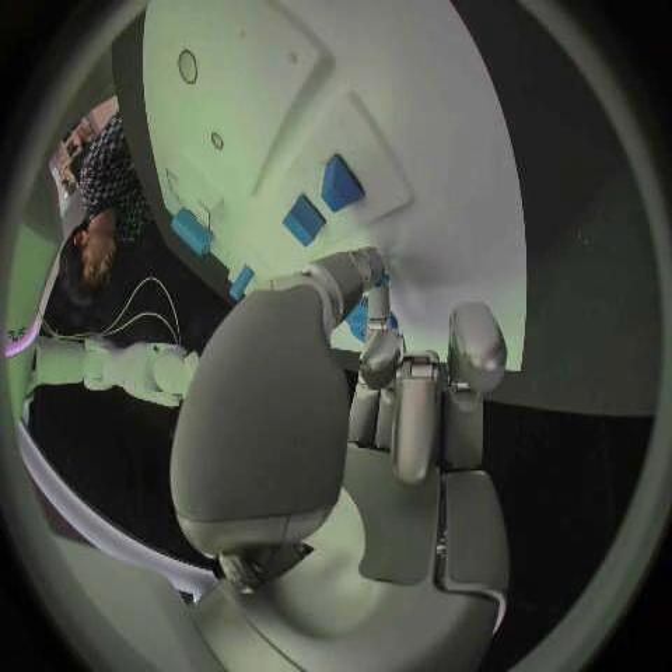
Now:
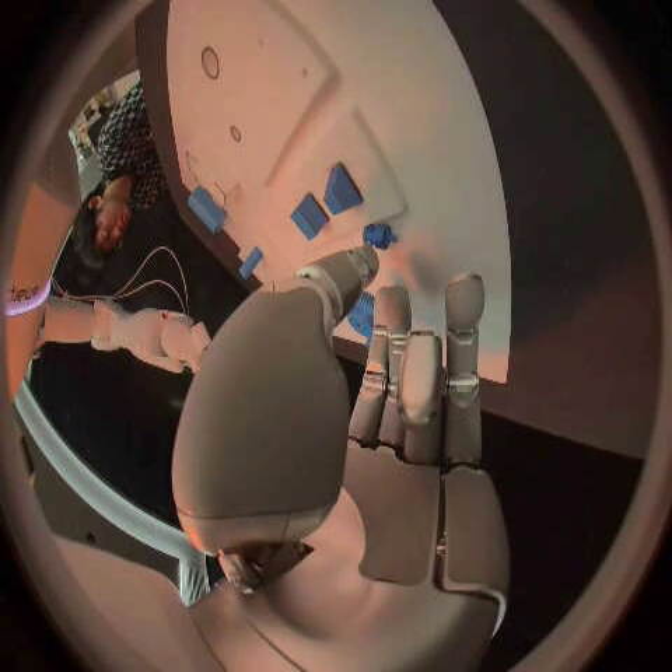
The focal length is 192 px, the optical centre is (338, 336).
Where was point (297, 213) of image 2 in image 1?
[290, 218]
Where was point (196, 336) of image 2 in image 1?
[190, 367]
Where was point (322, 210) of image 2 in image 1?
[318, 212]
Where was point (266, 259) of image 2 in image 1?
[258, 277]
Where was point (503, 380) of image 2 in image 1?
[517, 367]
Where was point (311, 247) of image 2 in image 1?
[307, 253]
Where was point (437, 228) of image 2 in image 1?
[446, 217]
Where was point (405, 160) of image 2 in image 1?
[409, 144]
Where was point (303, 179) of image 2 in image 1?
[294, 181]
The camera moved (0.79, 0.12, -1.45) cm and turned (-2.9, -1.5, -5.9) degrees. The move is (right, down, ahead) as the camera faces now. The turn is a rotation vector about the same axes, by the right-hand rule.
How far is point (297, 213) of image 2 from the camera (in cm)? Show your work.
In image 1: (290, 218)
Lens distortion: too large to triangulate
Depth by eye ≈ 12.0 cm
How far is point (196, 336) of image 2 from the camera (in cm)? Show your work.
In image 1: (190, 367)
Lens distortion: too large to triangulate
Depth by eye ≈ 35.1 cm
